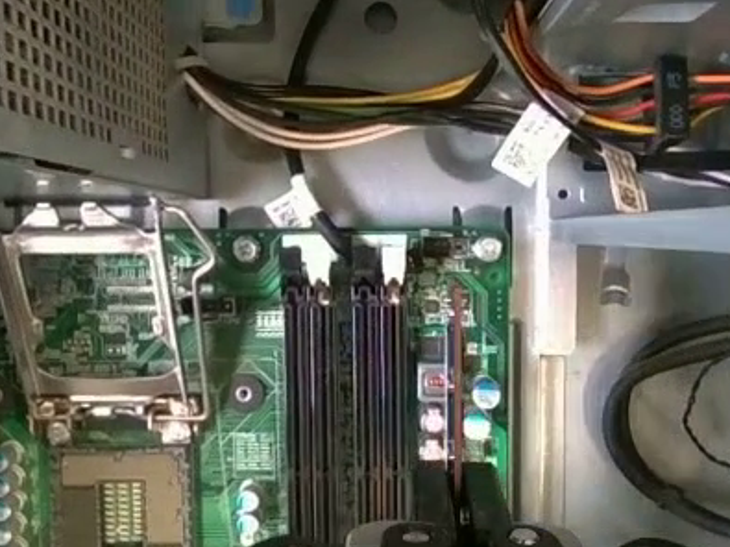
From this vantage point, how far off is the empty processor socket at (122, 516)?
approximately 225 millimetres
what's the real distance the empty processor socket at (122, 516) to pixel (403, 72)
approximately 161 millimetres
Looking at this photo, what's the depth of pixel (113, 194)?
approximately 182 millimetres
